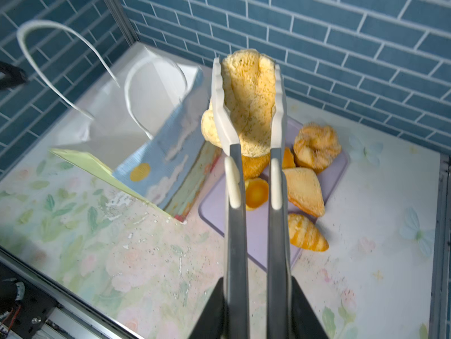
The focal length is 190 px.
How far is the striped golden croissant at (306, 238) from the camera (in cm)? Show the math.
Real size ~ 5.9 cm
Edge pixels: (304, 248), (310, 221)
Apparent size = sqrt((310 - 304)**2 + (248 - 221)**2) = 28 px
Depth = focal length * real size / apparent size = 190 * 5.9 / 28 = 40.0 cm
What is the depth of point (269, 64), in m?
0.151
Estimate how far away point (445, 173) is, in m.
0.562
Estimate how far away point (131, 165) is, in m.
0.250
